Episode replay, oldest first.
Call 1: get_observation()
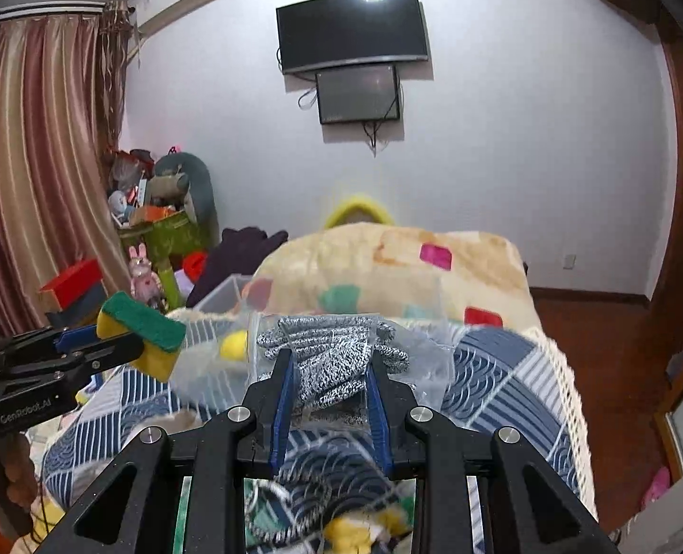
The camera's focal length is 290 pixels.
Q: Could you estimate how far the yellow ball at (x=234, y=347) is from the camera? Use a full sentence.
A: Seen from the camera, the yellow ball at (x=234, y=347) lies at a depth of 0.9 ft.
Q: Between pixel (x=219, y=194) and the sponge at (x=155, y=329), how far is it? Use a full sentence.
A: The 3D distance between the sponge at (x=155, y=329) and pixel (x=219, y=194) comes to 5.6 ft.
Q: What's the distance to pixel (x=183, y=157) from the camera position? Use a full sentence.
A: Judging by eye, pixel (x=183, y=157) is 4.9 ft from the camera.
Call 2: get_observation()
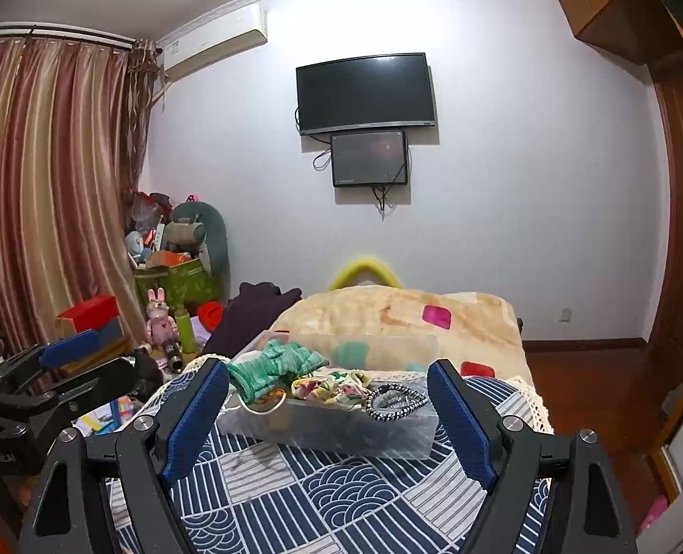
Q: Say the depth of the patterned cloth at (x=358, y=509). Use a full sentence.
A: The distance between the camera and the patterned cloth at (x=358, y=509) comes out to 0.6 ft.
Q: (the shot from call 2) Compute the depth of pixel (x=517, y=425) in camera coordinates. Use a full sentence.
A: Judging by eye, pixel (x=517, y=425) is 0.2 ft from the camera.
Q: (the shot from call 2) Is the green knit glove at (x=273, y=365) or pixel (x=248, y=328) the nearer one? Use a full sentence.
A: Between pixel (x=248, y=328) and the green knit glove at (x=273, y=365), the nearer to the camera turns out to be the green knit glove at (x=273, y=365).
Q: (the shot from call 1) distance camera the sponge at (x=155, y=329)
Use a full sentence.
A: Measured from the camera, the sponge at (x=155, y=329) is 0.5 ft away.
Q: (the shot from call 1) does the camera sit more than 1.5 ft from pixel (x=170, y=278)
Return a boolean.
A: true
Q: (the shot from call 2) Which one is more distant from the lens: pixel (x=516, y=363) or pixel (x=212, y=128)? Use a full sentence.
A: Ranking pixel (x=516, y=363) and pixel (x=212, y=128) by depth, the farther comes out as pixel (x=212, y=128).
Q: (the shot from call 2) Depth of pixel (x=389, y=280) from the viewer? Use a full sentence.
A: Pixel (x=389, y=280) sits 5.3 ft from the camera.
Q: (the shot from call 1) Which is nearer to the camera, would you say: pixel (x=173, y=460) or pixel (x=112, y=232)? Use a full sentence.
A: For pixel (x=173, y=460) versus pixel (x=112, y=232), closer to the camera is pixel (x=173, y=460).
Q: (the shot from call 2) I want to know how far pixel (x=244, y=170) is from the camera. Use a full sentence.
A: Along the camera's viewing axis, pixel (x=244, y=170) is 5.4 ft out.
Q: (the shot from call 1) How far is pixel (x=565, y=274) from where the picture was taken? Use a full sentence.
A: The distance between the camera and pixel (x=565, y=274) comes out to 4.6 ft.
